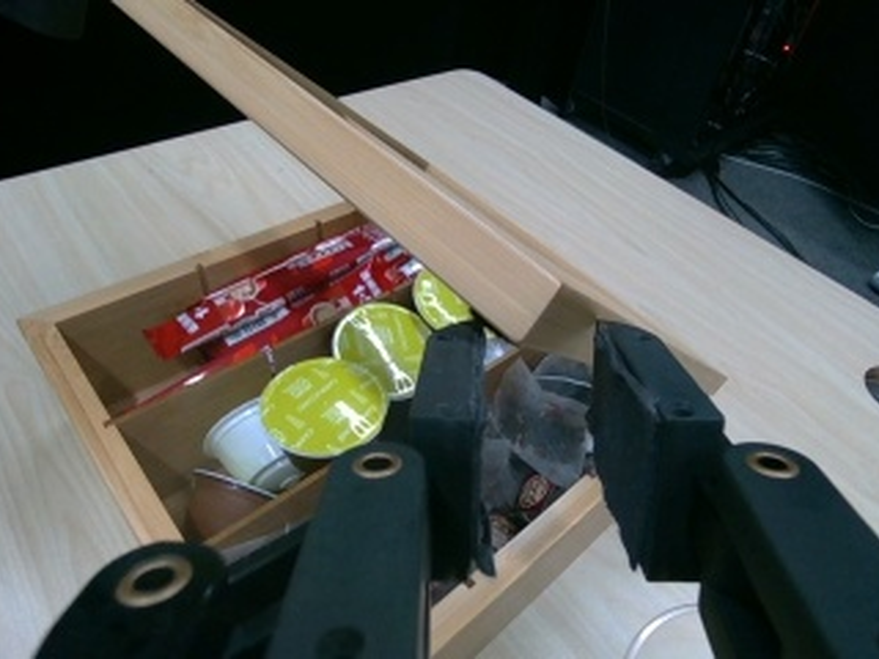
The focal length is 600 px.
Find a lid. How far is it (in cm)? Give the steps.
Position in the image: (322, 402)
Endpoints: (262, 407), (385, 407)
Apparent size = 385 - 262 = 123 px
Real size ≈ 5.0 cm
Depth = focal length * real size / apparent size = 600 * 5.0 / 123 = 24.4 cm
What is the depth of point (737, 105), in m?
1.89
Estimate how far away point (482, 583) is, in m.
0.21
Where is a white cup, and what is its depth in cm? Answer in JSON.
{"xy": [240, 446], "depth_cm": 26.3}
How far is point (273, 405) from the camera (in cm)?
24.5
